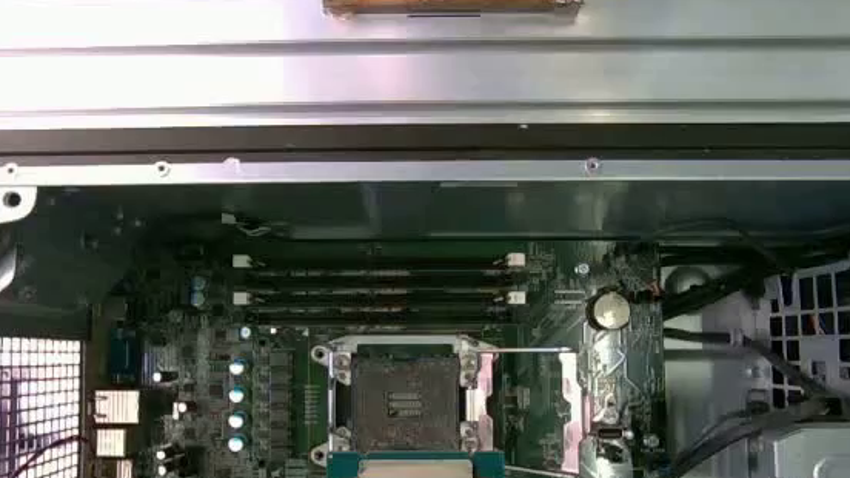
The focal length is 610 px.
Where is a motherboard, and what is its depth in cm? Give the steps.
Pixel: (516, 349)
Edge pixels: (139, 421), (663, 416)
Size in the image = sqrt((663 - 139)^2 + (421 - 416)^2) = 524 px
Physical size: about 28.3 cm
Depth = focal length * physical size / size in the image = 610 * 28.3 / 524 = 32.9 cm
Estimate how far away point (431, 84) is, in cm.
37.1
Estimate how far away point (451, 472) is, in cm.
16.2
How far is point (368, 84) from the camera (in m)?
0.372
